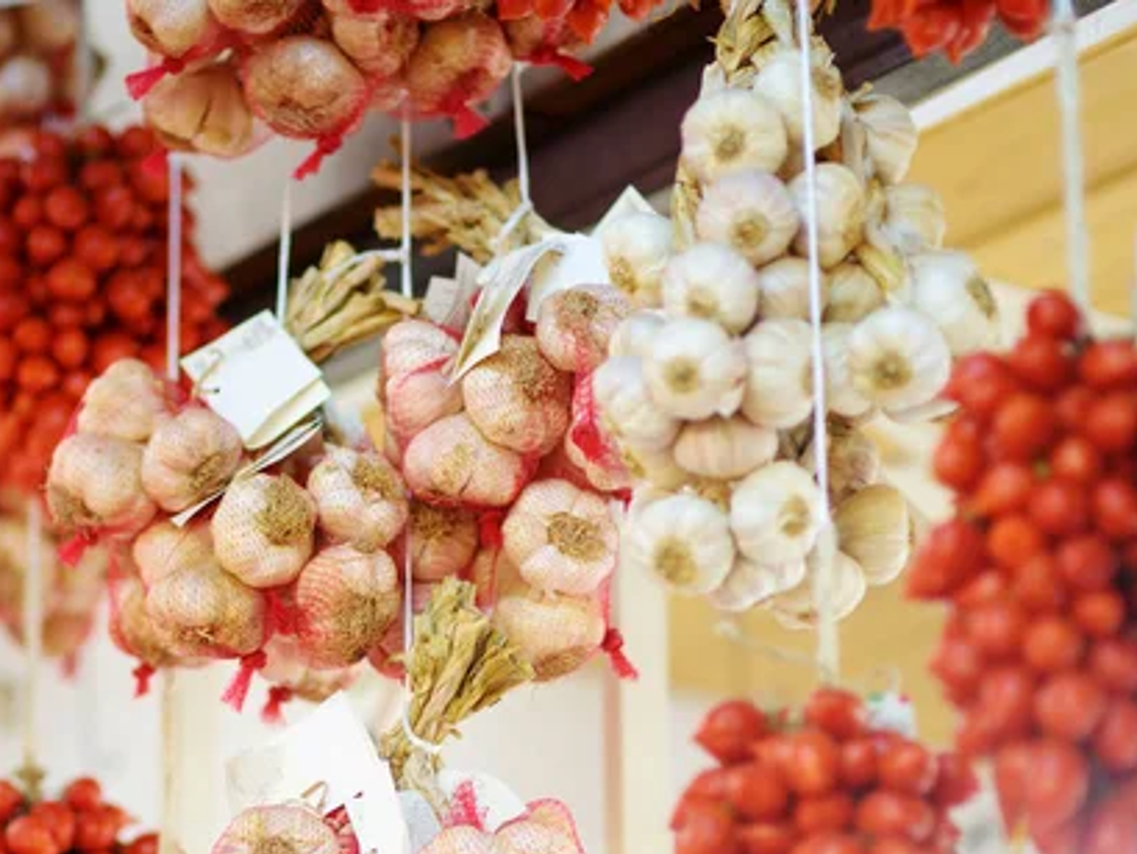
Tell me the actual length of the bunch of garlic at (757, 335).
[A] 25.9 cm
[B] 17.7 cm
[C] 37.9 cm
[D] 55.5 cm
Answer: A
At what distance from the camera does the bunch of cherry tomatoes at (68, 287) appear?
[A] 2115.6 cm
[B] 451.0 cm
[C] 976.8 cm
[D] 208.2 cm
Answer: D
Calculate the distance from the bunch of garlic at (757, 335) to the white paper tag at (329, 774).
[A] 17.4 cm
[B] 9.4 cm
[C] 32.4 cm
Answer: C
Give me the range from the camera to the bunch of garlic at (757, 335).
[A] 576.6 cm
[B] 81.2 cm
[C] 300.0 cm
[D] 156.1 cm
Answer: D
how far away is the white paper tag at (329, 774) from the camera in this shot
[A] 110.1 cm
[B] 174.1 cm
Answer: B
